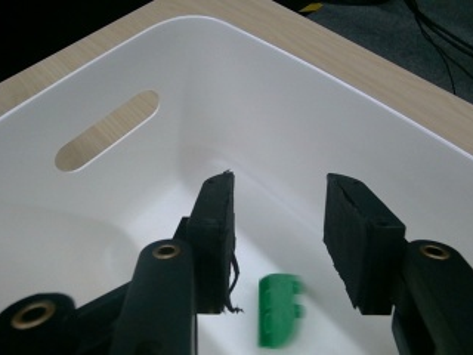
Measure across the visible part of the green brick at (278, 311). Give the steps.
True size ~ 3.6 cm
Edge pixels: (257, 311), (303, 311)
Size in pixels = 303 - 257 = 46 px
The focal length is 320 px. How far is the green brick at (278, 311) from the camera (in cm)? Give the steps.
Depth = focal length * true size / size in pixels = 320 * 3.6 / 46 = 25.0 cm
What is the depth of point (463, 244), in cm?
17.7
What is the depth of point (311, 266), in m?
0.264
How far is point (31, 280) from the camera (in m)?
0.165
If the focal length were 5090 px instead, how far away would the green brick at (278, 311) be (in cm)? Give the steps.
Depth = focal length * true size / size in pixels = 5090 * 3.6 / 46 = 398.3 cm
